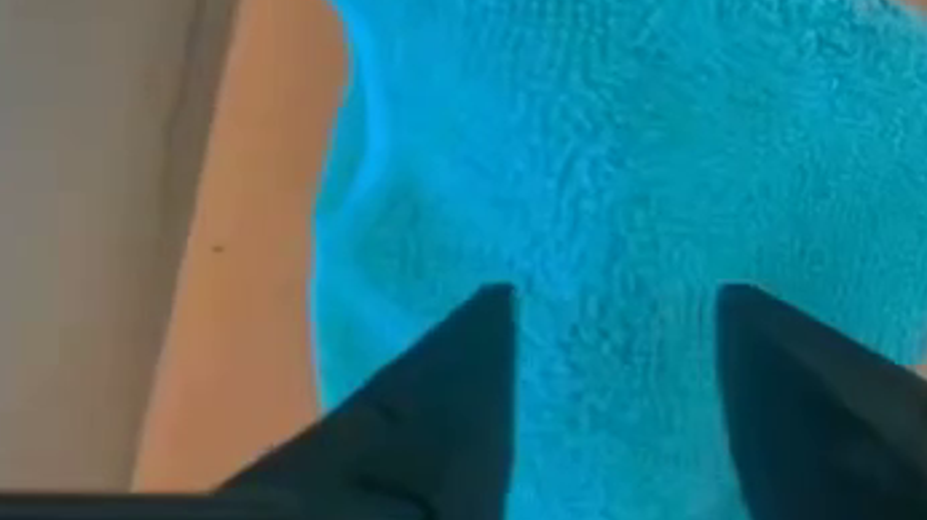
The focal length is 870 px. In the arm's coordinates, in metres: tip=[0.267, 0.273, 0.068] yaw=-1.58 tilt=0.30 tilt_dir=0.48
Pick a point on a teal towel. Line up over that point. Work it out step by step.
Teal towel: at (609, 138)
Spot straight below the gripper: (636, 219)
Offset right in the picture ≈ -0.001 m
Offset up in the picture ≈ 0.022 m
Picture right, in the arm's axes = (cos(yaw), sin(yaw)) = (cos(-1.58), sin(-1.58)) = (-0.009, -1.000)
Picture up, in the arm's axes = (-sin(yaw), cos(yaw)) = (1.000, -0.009)
Move = offset right * picture right + offset up * picture up = -0.001 * (-0.009, -1.000) + 0.022 * (1.000, -0.009) = (0.022, 0.001) m
Goal = tip + move = (0.267, 0.273) + (0.022, 0.001) = (0.289, 0.274) m
Length of the move = sqrt(0.022^2 + 0.001^2) = 0.022 m
Lined up before the move (within 0.02 m)? 0.022 >= 0.02, so no
